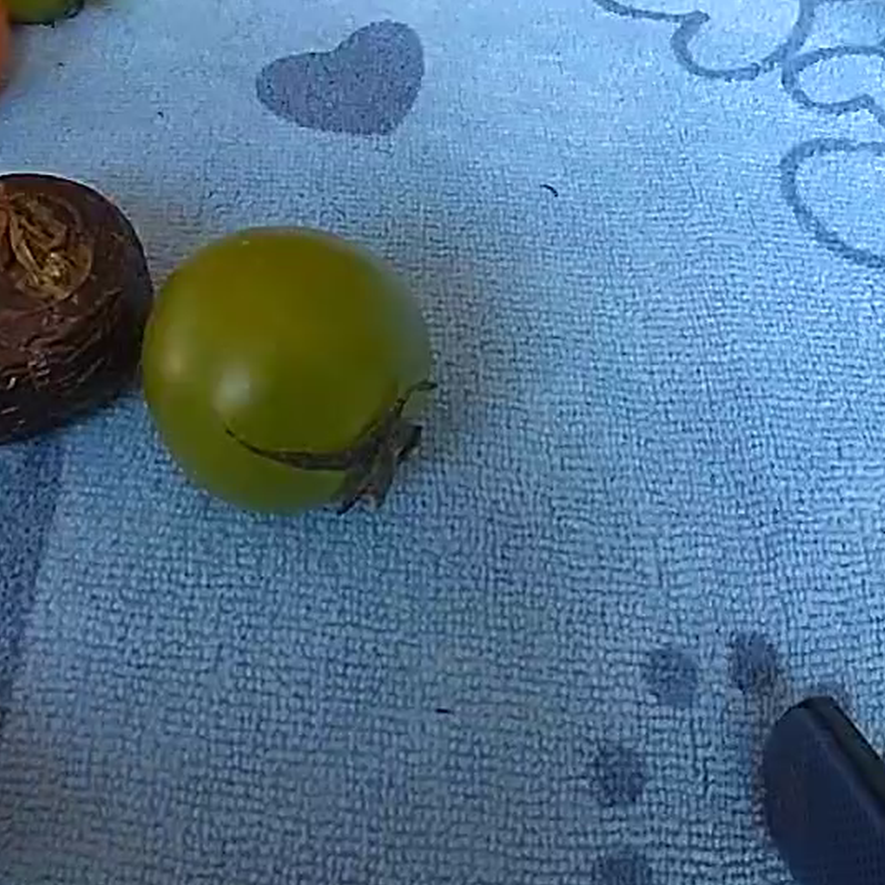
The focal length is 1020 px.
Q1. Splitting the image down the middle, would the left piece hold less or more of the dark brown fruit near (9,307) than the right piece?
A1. more

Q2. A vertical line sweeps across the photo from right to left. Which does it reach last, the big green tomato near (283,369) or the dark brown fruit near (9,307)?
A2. the dark brown fruit

